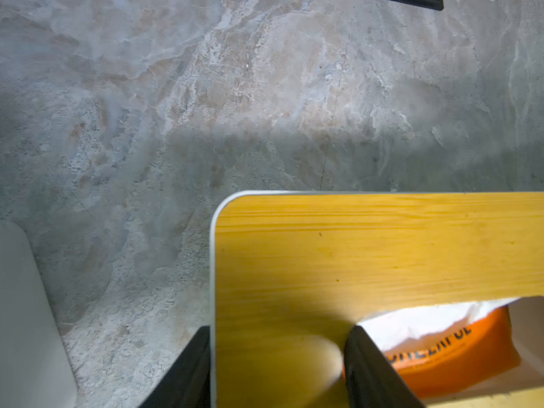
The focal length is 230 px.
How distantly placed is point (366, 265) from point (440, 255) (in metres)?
0.035

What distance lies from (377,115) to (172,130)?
18.2cm

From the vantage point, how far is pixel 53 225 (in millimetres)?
157

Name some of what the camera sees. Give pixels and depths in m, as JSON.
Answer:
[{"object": "tissue paper", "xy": [417, 318], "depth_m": 0.097}]

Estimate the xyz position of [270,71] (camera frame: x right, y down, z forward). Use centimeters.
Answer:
(-0.1, -10.6, 19.9)

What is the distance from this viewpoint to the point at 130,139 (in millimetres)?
172

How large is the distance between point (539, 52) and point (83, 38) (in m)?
0.478

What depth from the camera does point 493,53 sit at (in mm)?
255

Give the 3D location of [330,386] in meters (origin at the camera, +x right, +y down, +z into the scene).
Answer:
(0.021, 0.060, 0.079)

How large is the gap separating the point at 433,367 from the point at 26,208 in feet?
0.807

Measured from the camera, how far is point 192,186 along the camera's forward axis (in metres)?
0.176

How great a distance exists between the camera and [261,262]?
82 millimetres

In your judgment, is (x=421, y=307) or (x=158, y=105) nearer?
(x=421, y=307)

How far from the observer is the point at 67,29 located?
0.564 feet

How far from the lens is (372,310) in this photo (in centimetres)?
8.5

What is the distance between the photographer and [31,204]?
15.6 centimetres

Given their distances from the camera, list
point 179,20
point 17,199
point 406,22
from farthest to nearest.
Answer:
1. point 406,22
2. point 179,20
3. point 17,199
